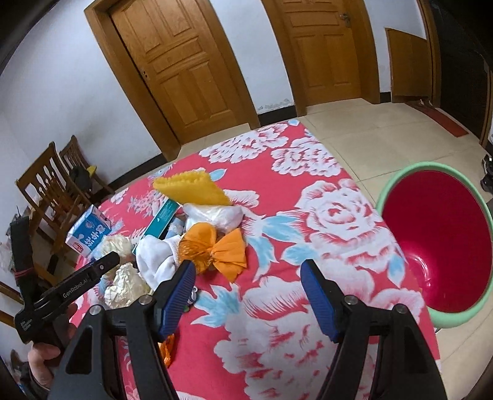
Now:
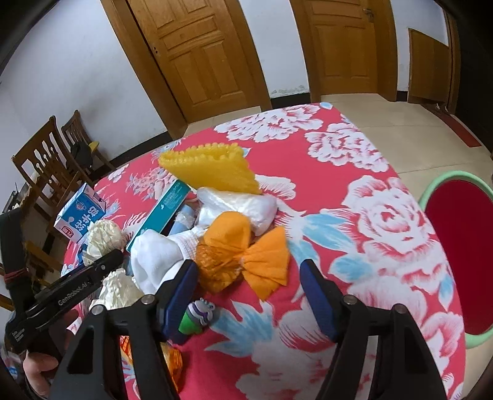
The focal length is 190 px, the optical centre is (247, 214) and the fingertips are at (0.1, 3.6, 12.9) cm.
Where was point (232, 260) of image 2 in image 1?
[204, 252]
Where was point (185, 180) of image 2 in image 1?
[174, 198]
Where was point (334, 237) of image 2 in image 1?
[286, 232]
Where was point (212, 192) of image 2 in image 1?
[194, 206]
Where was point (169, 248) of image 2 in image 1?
[163, 247]
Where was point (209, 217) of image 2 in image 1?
[192, 225]
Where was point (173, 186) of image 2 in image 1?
[166, 204]
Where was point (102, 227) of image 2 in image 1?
[111, 241]
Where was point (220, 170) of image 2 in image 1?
[198, 189]
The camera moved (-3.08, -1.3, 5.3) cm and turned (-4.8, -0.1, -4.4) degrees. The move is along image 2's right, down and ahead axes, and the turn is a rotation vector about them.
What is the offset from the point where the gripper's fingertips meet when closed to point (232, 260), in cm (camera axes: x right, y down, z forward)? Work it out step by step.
Match in image 1: (204, 252)
Lens distortion: small
Corrected for the turn = (204, 252) rotated by (4.8, 0.1, 4.4) degrees = (203, 232)
Shift in x = 203 − 232 = -29 px
Pixels from centre = 203 − 247 = -44 px
Depth = (focal length × move right − pixels from centre × move ahead) ÷ shift = (190 × (-3.08) − (-44) × 5.3) ÷ (-29) = (-585.2 − (-233.2)) ÷ (-29) = -352 ÷ (-29) = 12.1 cm
Right of the camera ≈ -1.0 cm
Down from the camera ≈ 3.1 cm
From the fingertips = (right, down, depth) − fingertips = (-1.0, 3.1, 12.1) − (0.1, 3.6, 12.9) = (-1.1, -0.5, -0.8) cm
Would closing now pinch that exact spot? yes
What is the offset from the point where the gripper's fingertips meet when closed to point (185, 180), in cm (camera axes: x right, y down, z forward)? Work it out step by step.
Match in image 1: (174, 198)
Lens distortion: small
Corrected for the turn = (174, 198) rotated by (4.8, 0.1, 4.4) degrees = (176, 176)
Shift in x = 176 − 185 = -9 px, too small to triangulate
Estimated depth ≈ 16.8 cm
Right of the camera ≈ -5.7 cm
Down from the camera ≈ -3.2 cm
From the fingertips = (right, down, depth) − fingertips = (-5.7, -3.2, 16.8) − (0.1, 3.6, 12.9) = (-5.8, -6.8, 3.9) cm
Would closing now pinch that exact spot? no
